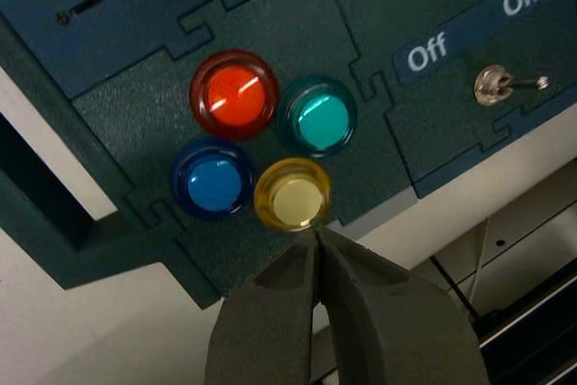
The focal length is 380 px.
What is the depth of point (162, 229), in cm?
15.2
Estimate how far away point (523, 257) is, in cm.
42.5
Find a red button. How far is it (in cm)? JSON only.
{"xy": [234, 95], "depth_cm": 13.5}
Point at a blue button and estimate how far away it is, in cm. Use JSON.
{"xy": [214, 179], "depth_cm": 14.3}
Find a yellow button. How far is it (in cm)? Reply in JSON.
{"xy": [293, 196], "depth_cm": 15.3}
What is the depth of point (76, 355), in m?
0.26
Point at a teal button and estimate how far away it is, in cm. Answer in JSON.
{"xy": [318, 117], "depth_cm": 14.4}
